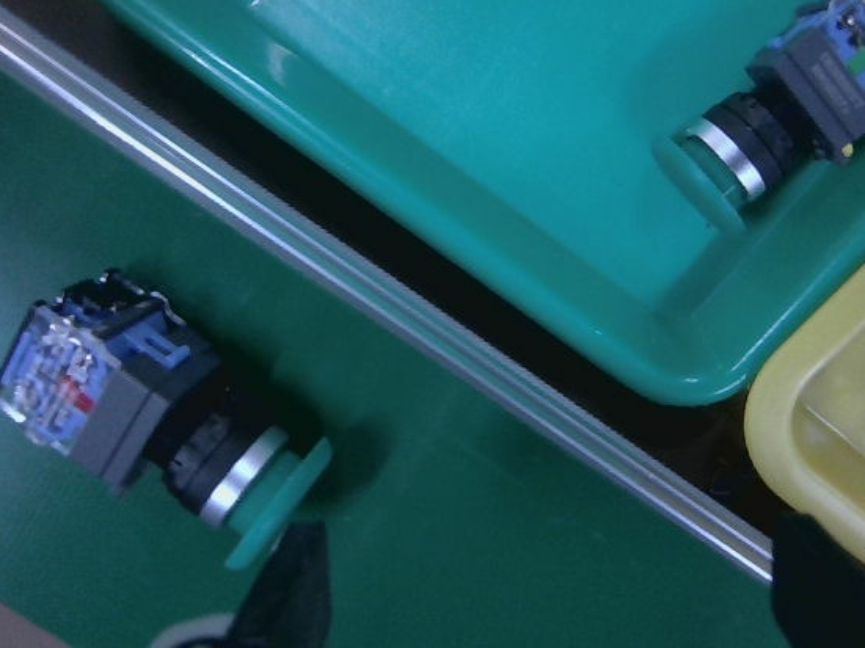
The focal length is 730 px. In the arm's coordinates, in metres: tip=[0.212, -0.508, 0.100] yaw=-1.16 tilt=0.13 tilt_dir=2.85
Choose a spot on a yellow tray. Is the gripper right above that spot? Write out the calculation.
Yellow tray: pixel (856, 443)
Going straight down, the gripper lands at: (547, 459)
Error right in the image ≈ 0.109 m
Error up in the image ≈ -0.027 m, ignoring height (the point only appears above the landing spot because of the viewpoint)
Image right, in the arm's axes = (cos(yaw), sin(yaw)) = (cos(-1.16), sin(-1.16)) = (0.399, -0.917)
Image up, in the arm's axes = (-sin(yaw), cos(yaw)) = (0.917, 0.399)
Move = error right × image right + error up × image up = 0.109 × (0.399, -0.917) + (-0.027) × (0.917, 0.399) = (0.019, -0.111) m
New position = tip + move = (0.212, -0.508) + (0.019, -0.111) = (0.231, -0.619) m
Distance to move = √(0.019² + (-0.111)²) = 0.113 m
Lined up (within 0.02 m)? 0.113 ≥ 0.02, so no
